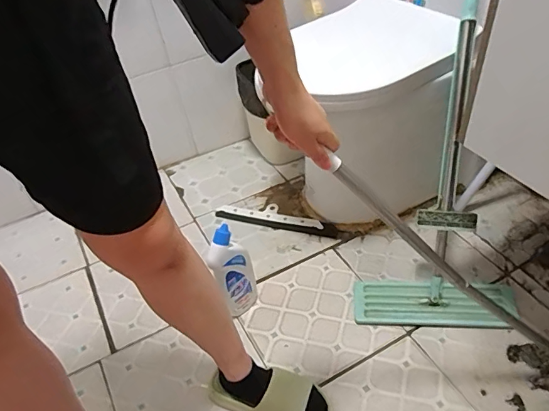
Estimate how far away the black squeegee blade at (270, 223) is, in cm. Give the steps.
Edge pixels: (215, 211), (340, 231)
Physical size: about 33.7 cm
Size in pixels = sqrt((340 - 215)^2 + (231 - 211)^2) = 127 px
Focal length: about 430 px
Distance from the camera = focal length * physical size / size in pixels = 430 * 33.7 / 127 = 114.1 cm
